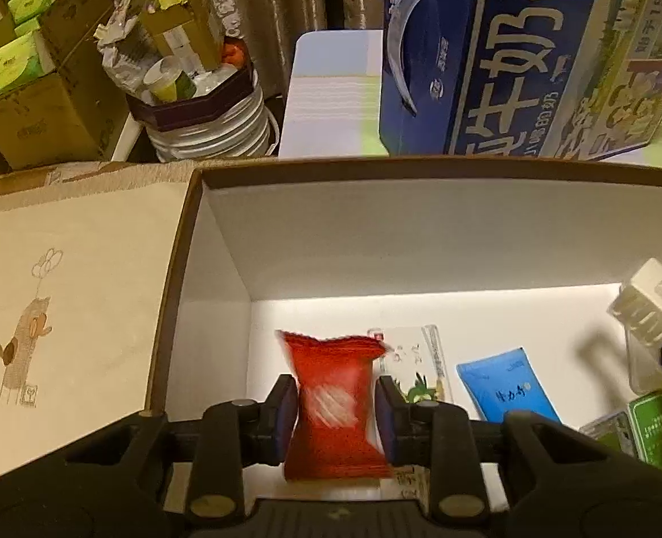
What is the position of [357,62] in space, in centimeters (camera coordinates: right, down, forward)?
(2.6, -21.0, 39.7)

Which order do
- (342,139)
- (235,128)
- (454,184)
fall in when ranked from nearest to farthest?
(454,184), (342,139), (235,128)

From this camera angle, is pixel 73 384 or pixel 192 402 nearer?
pixel 192 402

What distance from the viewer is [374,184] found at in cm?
17.2

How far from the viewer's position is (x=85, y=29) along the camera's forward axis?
2.235ft

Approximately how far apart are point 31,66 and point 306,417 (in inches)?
31.34

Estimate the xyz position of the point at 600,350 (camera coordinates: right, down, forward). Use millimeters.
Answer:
(168, 50, 224)

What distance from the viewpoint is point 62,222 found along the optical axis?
683 mm

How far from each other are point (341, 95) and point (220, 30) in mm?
680

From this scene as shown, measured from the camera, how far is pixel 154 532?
0.165ft

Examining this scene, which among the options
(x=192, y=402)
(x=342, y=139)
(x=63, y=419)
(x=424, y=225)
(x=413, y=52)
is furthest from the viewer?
(x=63, y=419)

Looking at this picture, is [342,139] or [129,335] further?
[129,335]

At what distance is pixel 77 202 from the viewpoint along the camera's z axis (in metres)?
0.707

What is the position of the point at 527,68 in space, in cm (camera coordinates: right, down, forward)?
(10.6, -11.0, 19.5)

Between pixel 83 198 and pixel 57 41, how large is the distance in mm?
320

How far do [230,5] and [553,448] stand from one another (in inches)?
57.04

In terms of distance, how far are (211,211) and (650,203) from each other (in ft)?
0.714

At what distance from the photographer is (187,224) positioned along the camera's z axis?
0.496ft

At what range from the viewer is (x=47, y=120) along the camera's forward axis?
68.1cm

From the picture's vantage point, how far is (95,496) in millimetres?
56

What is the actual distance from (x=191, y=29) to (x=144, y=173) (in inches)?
11.66

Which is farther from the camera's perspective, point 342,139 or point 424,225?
point 342,139

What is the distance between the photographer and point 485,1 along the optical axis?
153 mm
